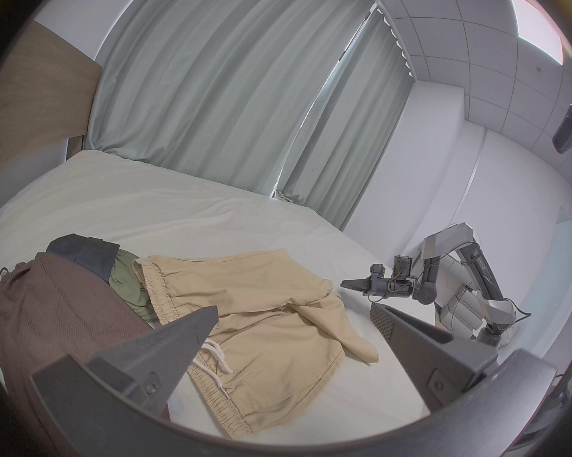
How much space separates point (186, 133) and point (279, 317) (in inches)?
45.37

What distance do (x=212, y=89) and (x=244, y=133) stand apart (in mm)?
365

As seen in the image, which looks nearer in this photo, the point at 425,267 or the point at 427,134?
the point at 425,267

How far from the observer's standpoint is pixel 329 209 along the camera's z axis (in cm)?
197.7

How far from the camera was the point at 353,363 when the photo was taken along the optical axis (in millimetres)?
283

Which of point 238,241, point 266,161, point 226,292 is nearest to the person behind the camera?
point 226,292

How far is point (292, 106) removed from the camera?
3.556 ft

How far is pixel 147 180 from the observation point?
0.602 m

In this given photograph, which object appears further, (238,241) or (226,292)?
(238,241)

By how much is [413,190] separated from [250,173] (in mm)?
2018

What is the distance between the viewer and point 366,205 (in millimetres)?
2128

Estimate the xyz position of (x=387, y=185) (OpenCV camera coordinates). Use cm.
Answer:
(137.2, -58.7, 195.2)

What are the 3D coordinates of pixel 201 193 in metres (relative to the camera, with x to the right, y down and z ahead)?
(-0.431, -0.176, 0.771)

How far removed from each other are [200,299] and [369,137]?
2.182 meters

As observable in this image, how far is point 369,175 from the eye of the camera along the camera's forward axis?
6.729 feet

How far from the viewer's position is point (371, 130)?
160.7 cm

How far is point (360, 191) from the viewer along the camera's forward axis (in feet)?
6.857

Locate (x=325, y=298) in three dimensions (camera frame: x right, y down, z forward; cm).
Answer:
(10.0, 18.1, 39.7)

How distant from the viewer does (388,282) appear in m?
0.408

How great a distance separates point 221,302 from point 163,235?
0.281m

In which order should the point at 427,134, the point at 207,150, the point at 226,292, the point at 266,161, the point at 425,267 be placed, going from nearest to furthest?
the point at 226,292
the point at 425,267
the point at 207,150
the point at 266,161
the point at 427,134

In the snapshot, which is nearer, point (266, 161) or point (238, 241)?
point (238, 241)

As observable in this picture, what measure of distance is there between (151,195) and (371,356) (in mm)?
842
